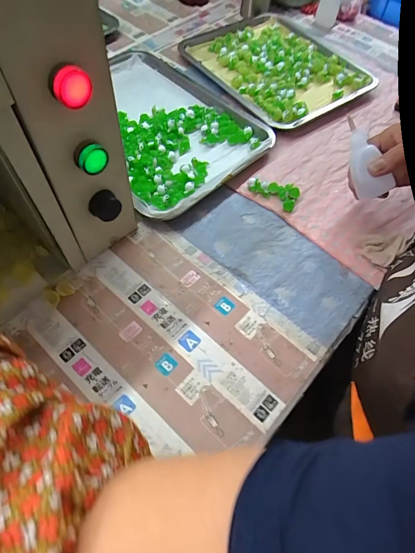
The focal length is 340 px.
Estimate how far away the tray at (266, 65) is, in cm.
61.8
